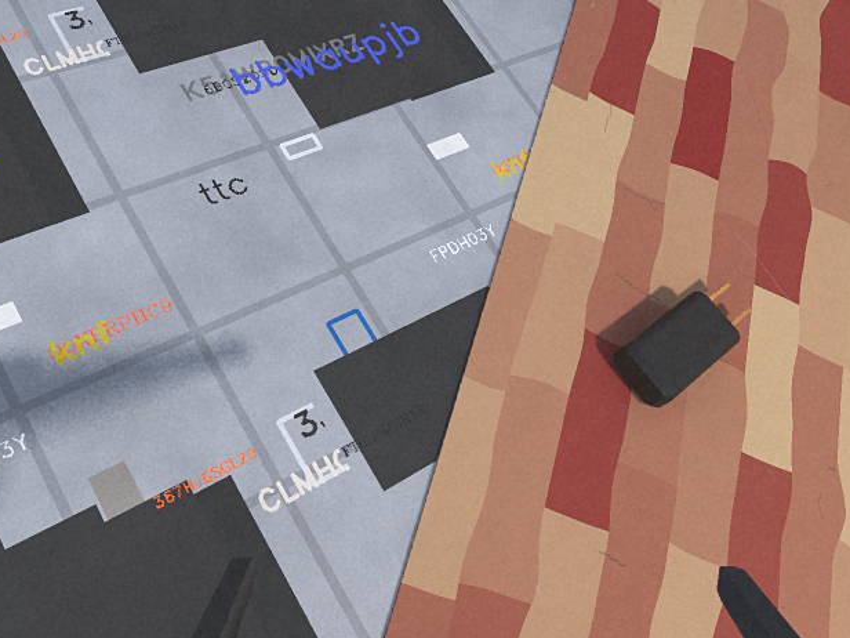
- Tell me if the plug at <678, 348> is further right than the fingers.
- yes
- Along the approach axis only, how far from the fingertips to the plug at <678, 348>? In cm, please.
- The plug at <678, 348>: 17.5 cm.
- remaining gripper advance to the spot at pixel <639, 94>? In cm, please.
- Looks like 27.8 cm.
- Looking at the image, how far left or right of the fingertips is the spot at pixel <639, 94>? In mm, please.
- 93 mm right.
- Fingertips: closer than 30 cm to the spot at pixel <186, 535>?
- yes
